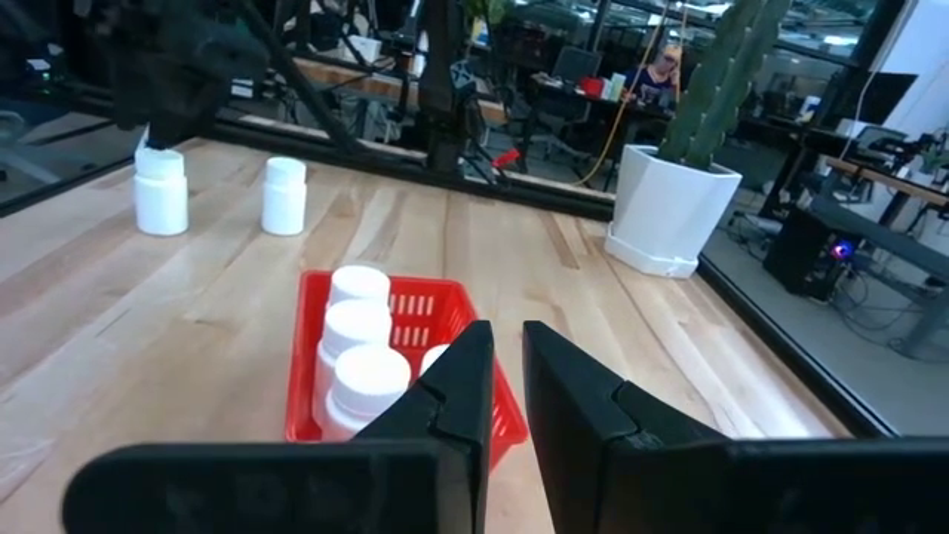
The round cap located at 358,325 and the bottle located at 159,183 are twenty-nine centimetres apart.
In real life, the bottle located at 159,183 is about eight centimetres long.
